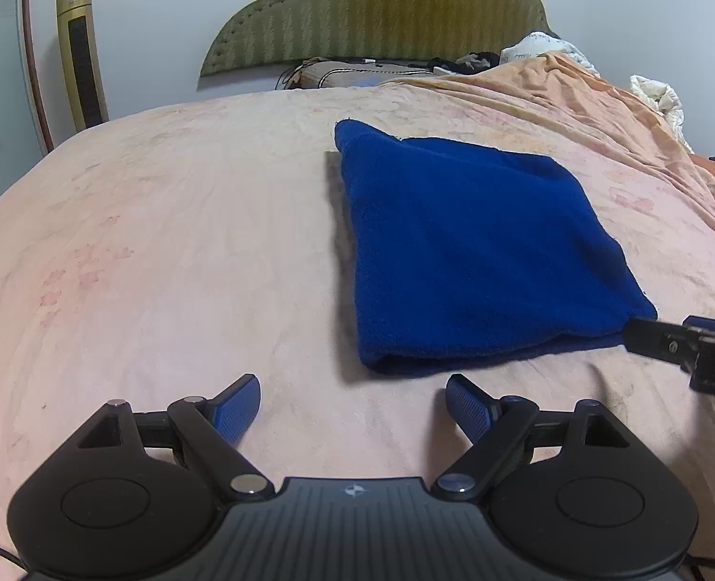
Operator: distance camera the pink bedspread @ (168, 245)
Report lengths in centimetres. No need to be exact. Tell me briefly.
Robot: 23cm or so.
Operator: So how far away from us is the folded blue garment @ (474, 259) in this picture in centimetres? No need to be exact. Tell me briefly.
Robot: The camera is 18cm from the folded blue garment @ (474, 259).
Operator: From the camera's viewpoint, is the spot at (492, 483) closer in than the green headboard @ (377, 23)?
Robot: yes
Operator: Say whether the spot at (548, 248) is located less than 8.6cm from the camera that shot this.
Robot: no
Operator: Say how much deeper the spot at (511, 143) sits than the spot at (621, 405). Report lengths in centimetres. No need to be exact. Tell me briefly.
Robot: 28cm, approximately.
Operator: Could you estimate how far the spot at (222, 230) is from the camera in centimetres? No need to be exact. Tell me briefly.
Robot: It's roughly 25cm from the lens.
Operator: Find the real distance, not the image one, between the folded blue garment @ (474, 259) and the green headboard @ (377, 23). Report lengths in centimetres. No need to be exact. Tell me briefly.
Robot: Roughly 150cm in a straight line.
